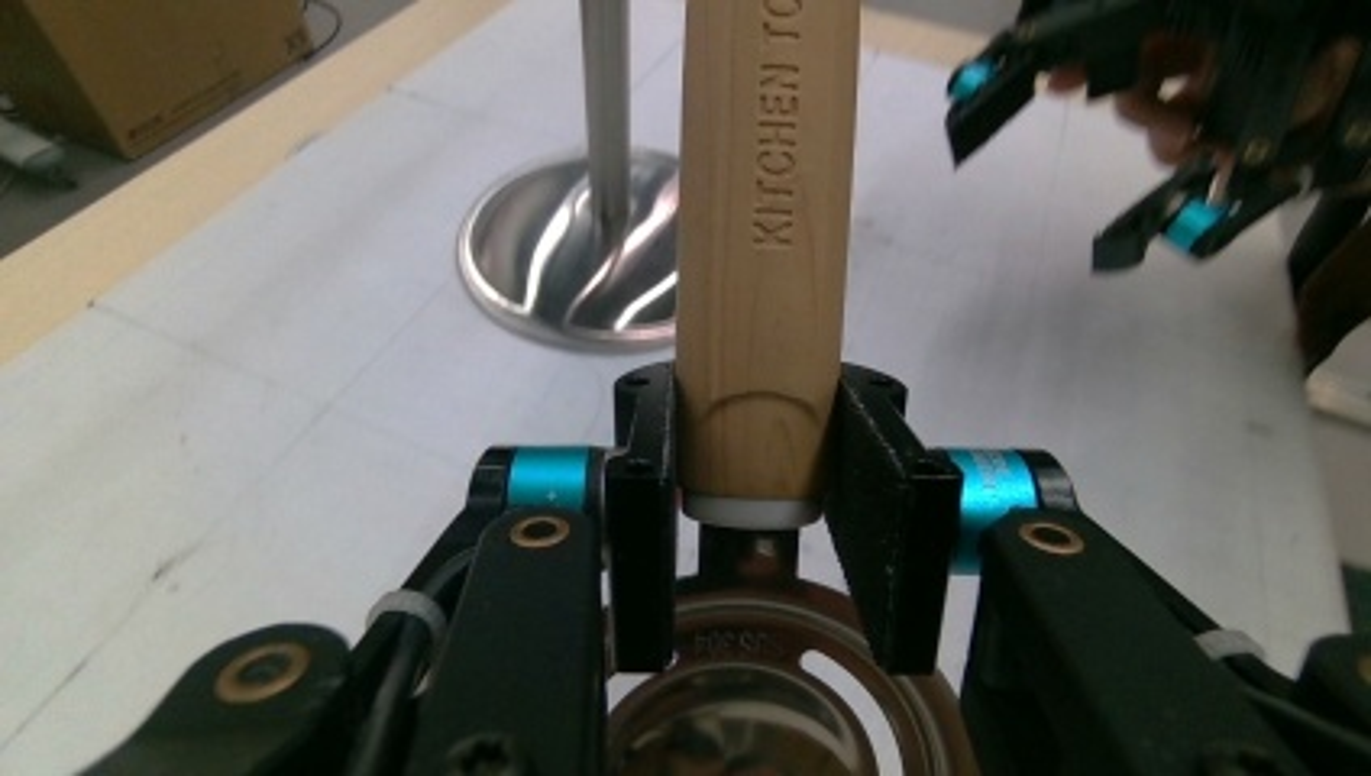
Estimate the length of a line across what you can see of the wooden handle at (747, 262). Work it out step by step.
Real size ≈ 2.0 cm
Edge pixels: (679, 260), (847, 267)
Size in pixels = √((847 − 679)² + (267 − 260)²) = 168 px
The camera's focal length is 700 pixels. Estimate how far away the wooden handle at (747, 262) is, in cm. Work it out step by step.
Distance = focal length × real size / size in pixels = 700 × 2.0 / 168 = 8.3 cm
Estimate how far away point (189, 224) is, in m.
0.341
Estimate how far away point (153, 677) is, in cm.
21.1
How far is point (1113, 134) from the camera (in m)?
0.439
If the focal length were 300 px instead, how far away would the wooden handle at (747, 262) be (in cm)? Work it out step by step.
Distance = focal length × real size / size in pixels = 300 × 2.0 / 168 = 3.6 cm
